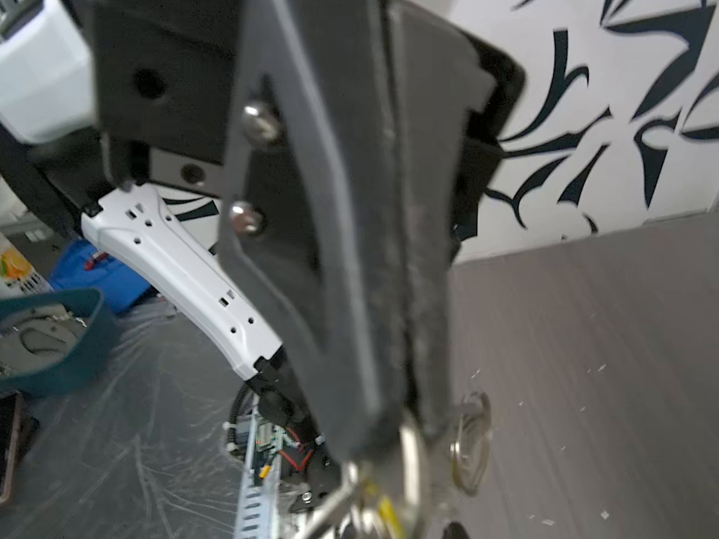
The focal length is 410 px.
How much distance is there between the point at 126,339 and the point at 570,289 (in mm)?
710

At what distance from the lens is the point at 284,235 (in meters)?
0.10

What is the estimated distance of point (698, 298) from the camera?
0.53 meters

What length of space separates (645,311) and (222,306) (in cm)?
55.3

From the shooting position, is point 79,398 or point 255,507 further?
point 79,398

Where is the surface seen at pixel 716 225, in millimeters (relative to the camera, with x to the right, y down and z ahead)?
(602, -70, 630)

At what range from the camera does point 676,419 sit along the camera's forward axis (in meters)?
0.42

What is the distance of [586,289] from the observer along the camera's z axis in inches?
23.19

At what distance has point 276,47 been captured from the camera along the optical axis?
0.07m

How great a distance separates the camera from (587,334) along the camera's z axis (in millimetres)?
531

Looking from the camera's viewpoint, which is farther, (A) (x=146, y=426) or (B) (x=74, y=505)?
(A) (x=146, y=426)

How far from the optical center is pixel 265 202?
0.308 ft

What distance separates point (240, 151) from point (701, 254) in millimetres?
756

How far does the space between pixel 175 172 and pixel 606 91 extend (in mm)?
685

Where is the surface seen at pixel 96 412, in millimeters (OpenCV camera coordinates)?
(-366, 191, 604)

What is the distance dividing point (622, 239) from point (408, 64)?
721 mm

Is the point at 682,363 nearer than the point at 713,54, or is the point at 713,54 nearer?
the point at 682,363

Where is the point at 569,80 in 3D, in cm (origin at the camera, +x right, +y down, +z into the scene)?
(30.9, -25.8, 59.2)

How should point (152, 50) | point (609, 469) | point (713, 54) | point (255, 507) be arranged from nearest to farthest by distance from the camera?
point (152, 50) → point (609, 469) → point (255, 507) → point (713, 54)

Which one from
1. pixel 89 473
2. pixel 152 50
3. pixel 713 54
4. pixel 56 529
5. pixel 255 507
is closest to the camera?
pixel 152 50

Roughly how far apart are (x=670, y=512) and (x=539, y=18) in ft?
1.89

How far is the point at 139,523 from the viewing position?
472mm

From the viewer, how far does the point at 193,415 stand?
0.57 metres
